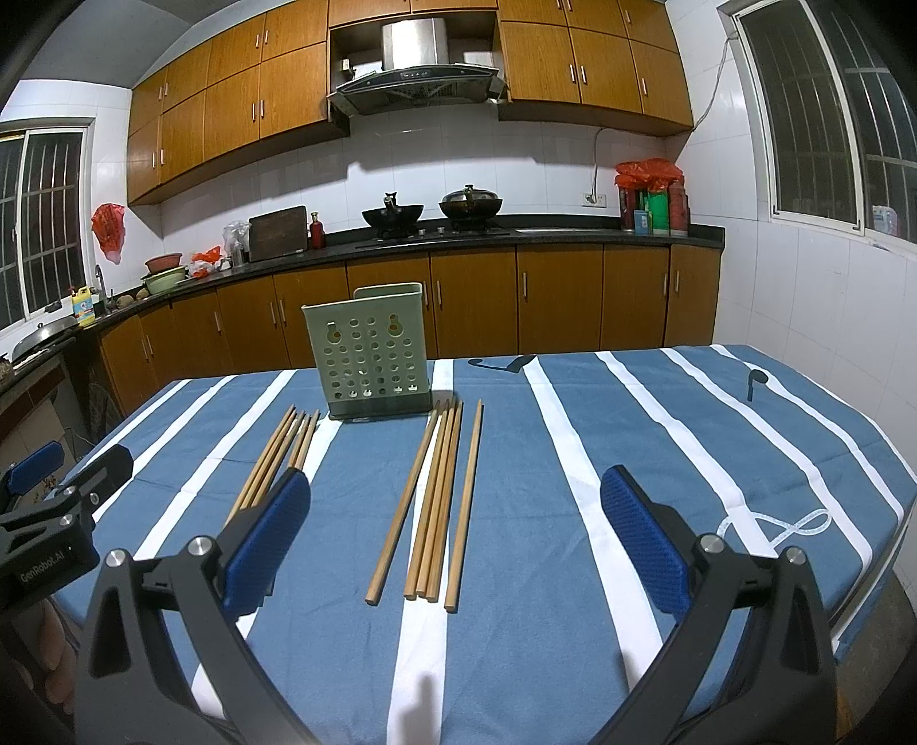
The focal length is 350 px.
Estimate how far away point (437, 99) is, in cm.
155.1
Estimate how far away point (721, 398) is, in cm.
39.0
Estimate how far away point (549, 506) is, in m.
0.27
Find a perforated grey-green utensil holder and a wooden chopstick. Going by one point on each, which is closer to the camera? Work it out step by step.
Perforated grey-green utensil holder: pixel (367, 340), depth: about 38.2 cm
Wooden chopstick: pixel (457, 562), depth: about 22.3 cm
Depths: 22.3 < 38.2
Answer: wooden chopstick
